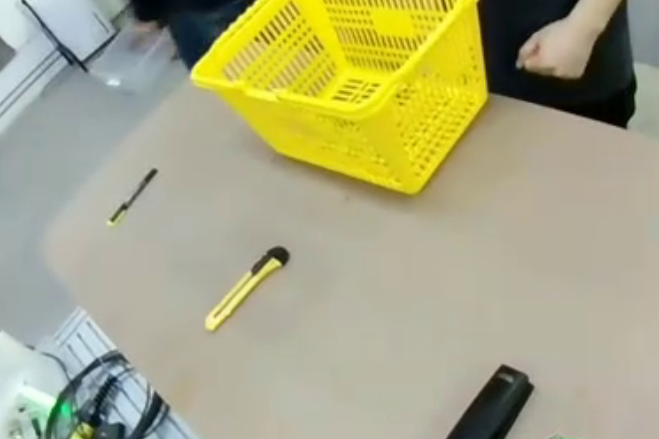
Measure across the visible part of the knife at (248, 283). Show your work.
Actual size ≈ 14.6 cm
Edges: (205, 327), (284, 249)
Size in the image = √((284 − 205)² + (327 − 249)²) = 111 px
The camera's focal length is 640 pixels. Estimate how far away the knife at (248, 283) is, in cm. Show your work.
Distance from the camera = focal length × actual size / size in the image = 640 × 14.6 / 111 = 84.2 cm
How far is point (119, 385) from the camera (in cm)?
104.0
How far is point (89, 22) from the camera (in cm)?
422.9
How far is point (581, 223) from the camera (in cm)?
68.4
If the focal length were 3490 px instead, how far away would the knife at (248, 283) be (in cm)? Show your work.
Distance from the camera = focal length × actual size / size in the image = 3490 × 14.6 / 111 = 459.0 cm
